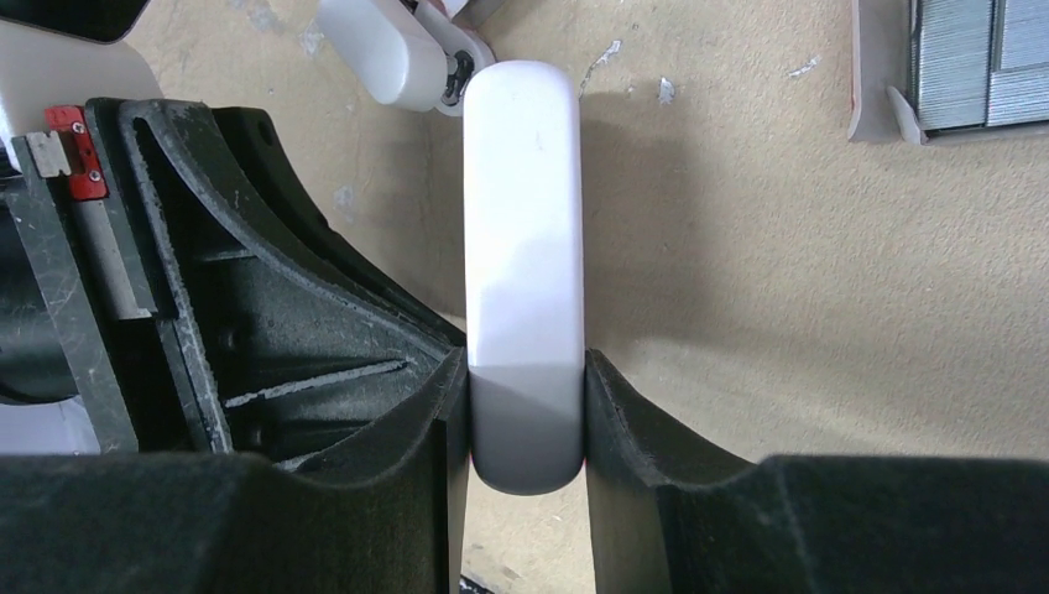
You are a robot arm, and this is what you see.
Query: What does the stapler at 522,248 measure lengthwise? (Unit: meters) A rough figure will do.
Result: 0.10 m.
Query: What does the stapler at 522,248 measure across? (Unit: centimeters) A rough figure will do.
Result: 3 cm.
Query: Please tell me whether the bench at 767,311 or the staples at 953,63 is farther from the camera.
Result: The bench.
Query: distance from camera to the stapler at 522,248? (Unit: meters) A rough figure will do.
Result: 0.12 m.
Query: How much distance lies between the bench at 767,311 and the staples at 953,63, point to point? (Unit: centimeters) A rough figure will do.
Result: 7 cm.
